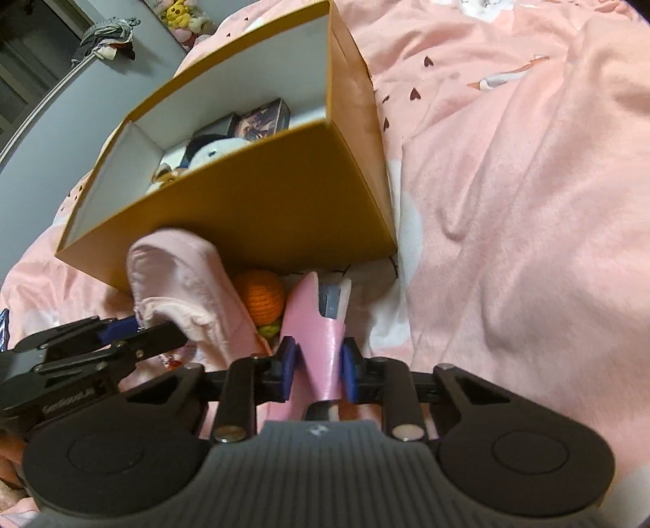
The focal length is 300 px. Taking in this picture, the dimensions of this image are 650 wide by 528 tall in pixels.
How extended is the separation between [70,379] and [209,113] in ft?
1.09

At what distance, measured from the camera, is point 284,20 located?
0.22m

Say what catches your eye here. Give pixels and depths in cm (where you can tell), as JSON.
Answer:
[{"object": "orange crochet ball", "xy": [260, 294], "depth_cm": 20.0}, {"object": "flat pink case", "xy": [315, 325], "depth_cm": 14.9}, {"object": "pink blanket", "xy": [507, 202]}]

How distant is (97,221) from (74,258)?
0.240ft

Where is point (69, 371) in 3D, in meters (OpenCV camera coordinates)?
(-0.135, 0.052, 0.117)

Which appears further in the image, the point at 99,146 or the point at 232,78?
the point at 99,146

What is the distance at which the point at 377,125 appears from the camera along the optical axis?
22.6 centimetres

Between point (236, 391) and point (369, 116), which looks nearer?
point (236, 391)

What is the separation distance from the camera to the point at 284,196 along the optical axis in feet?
0.49

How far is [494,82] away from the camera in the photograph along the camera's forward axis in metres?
0.19

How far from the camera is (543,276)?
0.08 meters

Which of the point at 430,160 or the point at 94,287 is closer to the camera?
the point at 430,160

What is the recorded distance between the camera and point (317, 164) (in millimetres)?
128

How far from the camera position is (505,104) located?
0.466 ft

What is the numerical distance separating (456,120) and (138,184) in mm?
368

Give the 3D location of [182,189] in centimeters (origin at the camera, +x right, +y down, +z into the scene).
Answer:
(-7.1, -4.4, 14.3)

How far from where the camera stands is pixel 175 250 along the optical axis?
0.498ft

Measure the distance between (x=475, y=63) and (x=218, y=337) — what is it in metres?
0.32
